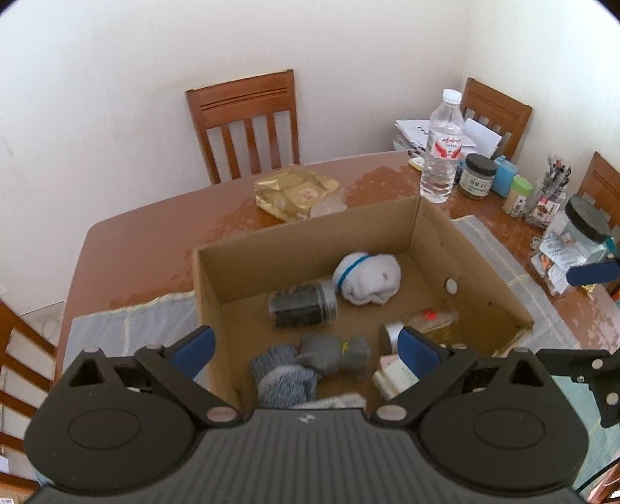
How wide should I open the fingers to get around the white sock ball, in mm? Format: JSON
Answer: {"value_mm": 86}
With the gripper opened to 100 mm, will the dark-filled jar at (x=302, y=306) fit between the fingers? Format: JSON
Answer: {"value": true}
What is the length of the dark-filled jar at (x=302, y=306) at its widest or tallest, whichever is longer, in mm? Format: JSON
Answer: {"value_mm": 76}
Which has the lower depth value, the table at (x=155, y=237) or the cardboard box? Format: JSON
Answer: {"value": "cardboard box"}
What distance is the golden-filled jar at (x=430, y=320) from the camera at, in mm? Format: JSON
Answer: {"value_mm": 293}
